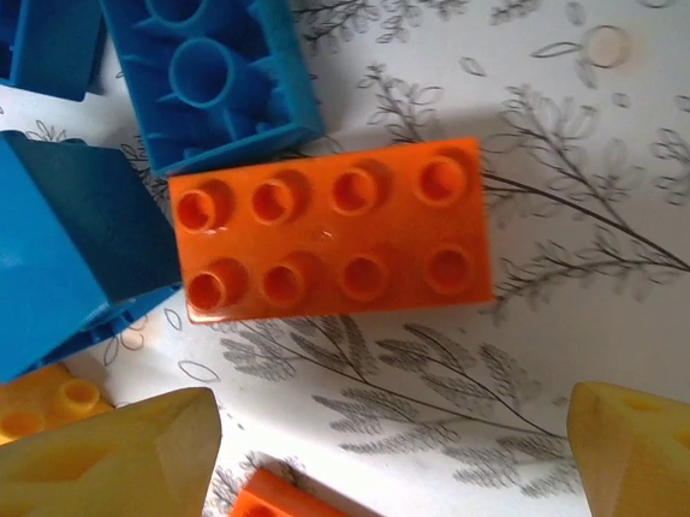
Tell the distance of the fingers tips to the red-orange lego seen at (373, 229). (Unit: centimeters)
Approx. 3.6 cm.
Find: distance between gripper tips and the smooth-sided blue brick seen at (89, 261). (Unit: centimeters)
Approx. 6.5 cm.
In the gripper's frame, what is the left/right and up/down move toward the small blue brick seen at (52, 35) (centimeters)?
Left 7.4 cm, then up 6.7 cm.
